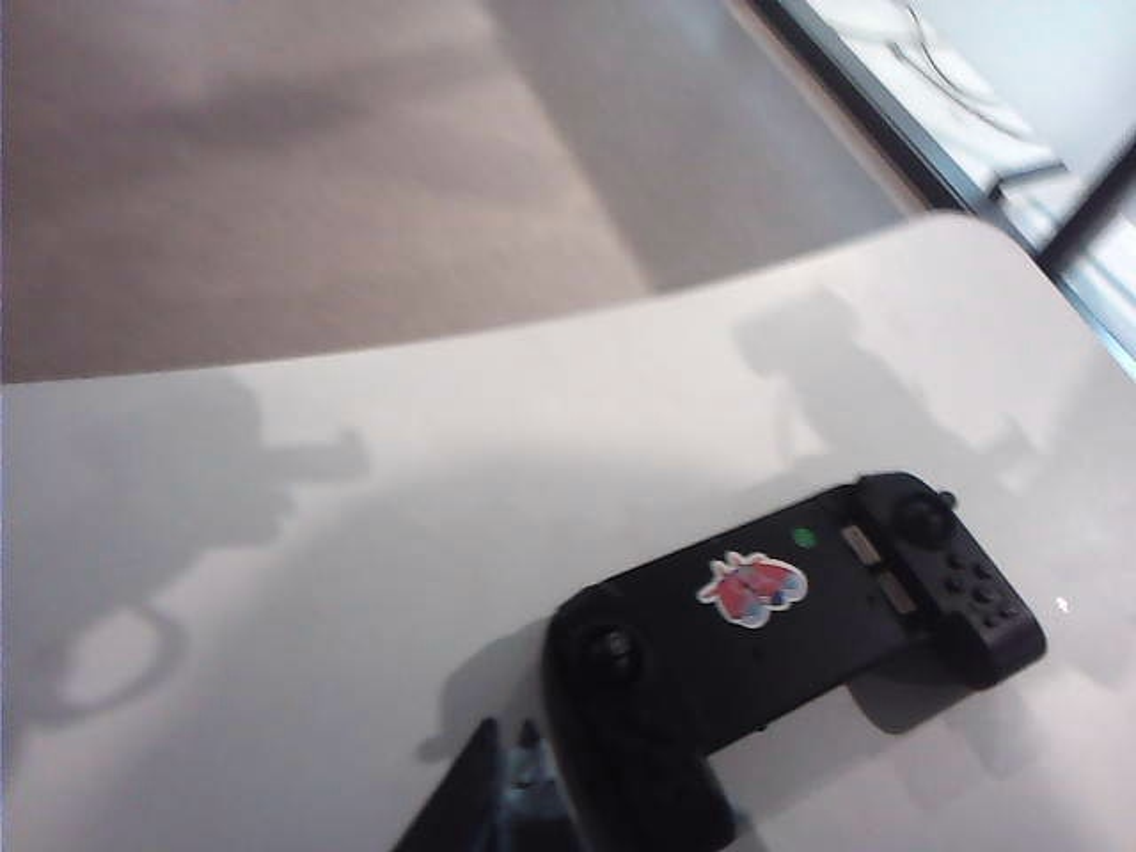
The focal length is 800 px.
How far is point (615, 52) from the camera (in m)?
1.96
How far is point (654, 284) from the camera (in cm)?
154.8
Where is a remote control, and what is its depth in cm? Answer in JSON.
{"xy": [696, 646], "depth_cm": 34.1}
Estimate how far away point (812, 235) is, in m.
1.71
